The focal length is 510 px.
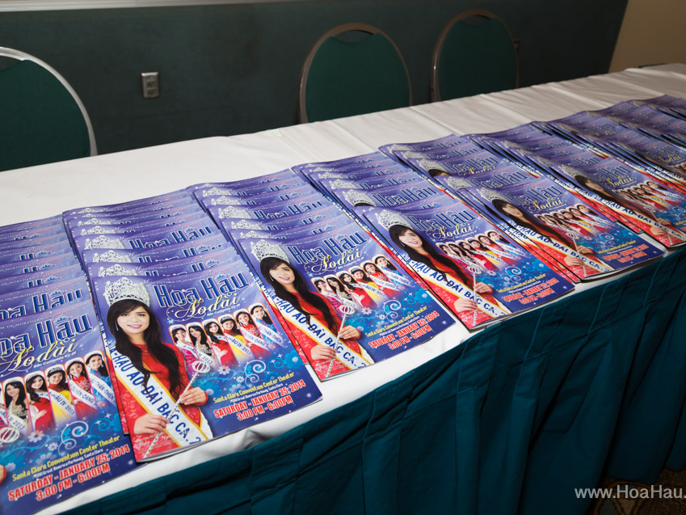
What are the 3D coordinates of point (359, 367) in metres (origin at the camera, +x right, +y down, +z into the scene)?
(0.02, 0.12, 0.54)

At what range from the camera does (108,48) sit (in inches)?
67.1

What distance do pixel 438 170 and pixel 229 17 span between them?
130 cm

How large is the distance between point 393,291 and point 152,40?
1554mm

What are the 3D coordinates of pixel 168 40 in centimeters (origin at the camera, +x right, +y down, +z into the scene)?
(-61, -76, 179)

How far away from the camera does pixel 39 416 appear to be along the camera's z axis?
1.52 feet

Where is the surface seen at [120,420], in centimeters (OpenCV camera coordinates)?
(-20, 15, 47)

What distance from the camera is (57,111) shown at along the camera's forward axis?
3.84 feet

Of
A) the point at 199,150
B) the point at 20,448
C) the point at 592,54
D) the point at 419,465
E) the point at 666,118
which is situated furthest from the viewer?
the point at 592,54

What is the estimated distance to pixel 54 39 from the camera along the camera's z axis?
5.26 feet

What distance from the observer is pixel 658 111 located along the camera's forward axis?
128 centimetres

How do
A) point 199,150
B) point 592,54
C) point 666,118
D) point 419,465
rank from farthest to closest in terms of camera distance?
point 592,54, point 666,118, point 199,150, point 419,465

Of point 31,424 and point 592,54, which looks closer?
point 31,424

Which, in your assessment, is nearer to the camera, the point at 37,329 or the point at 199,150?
the point at 37,329

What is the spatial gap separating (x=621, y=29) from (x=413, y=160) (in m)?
2.90

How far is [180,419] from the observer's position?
1.55 ft

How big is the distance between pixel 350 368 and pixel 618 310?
17.1 inches

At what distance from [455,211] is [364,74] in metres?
0.87

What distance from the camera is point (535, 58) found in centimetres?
276

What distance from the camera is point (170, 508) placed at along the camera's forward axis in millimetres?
463

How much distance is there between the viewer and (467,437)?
2.09ft

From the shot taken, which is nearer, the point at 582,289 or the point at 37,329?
the point at 37,329

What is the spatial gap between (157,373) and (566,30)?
119 inches
